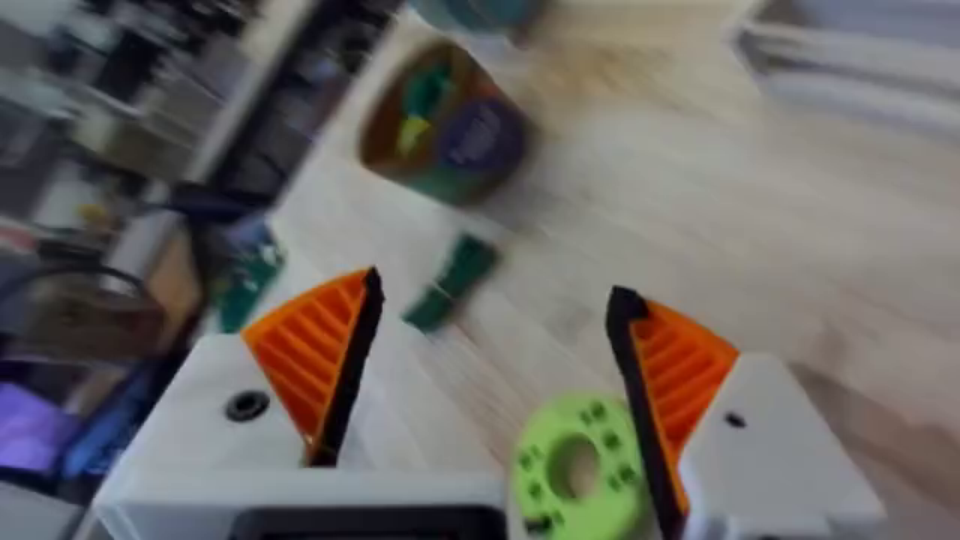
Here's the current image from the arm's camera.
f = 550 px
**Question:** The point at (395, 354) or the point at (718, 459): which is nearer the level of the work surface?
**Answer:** The point at (395, 354).

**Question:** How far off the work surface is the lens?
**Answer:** 283 millimetres.

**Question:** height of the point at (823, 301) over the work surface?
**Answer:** 0 millimetres.

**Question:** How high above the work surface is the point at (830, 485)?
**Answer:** 156 millimetres.

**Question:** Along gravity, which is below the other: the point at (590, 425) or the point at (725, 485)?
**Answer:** The point at (590, 425).

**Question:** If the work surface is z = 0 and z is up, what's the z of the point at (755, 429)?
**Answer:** 158 millimetres.

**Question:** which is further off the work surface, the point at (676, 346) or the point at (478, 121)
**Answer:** The point at (676, 346).

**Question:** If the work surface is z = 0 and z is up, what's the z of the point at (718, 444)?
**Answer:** 166 millimetres.

